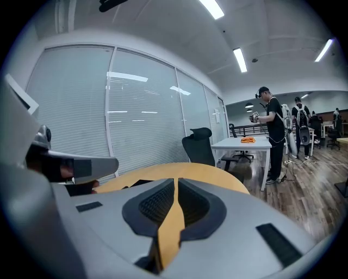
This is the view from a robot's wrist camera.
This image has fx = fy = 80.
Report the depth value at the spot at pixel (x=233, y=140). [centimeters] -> 164.4 cm
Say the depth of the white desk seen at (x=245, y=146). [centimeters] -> 102.3 cm
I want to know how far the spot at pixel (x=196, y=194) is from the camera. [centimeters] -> 7.1 cm
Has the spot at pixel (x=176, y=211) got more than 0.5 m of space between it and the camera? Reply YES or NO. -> NO
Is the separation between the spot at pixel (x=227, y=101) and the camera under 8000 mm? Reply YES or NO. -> YES
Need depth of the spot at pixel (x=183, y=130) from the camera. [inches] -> 54.5 in
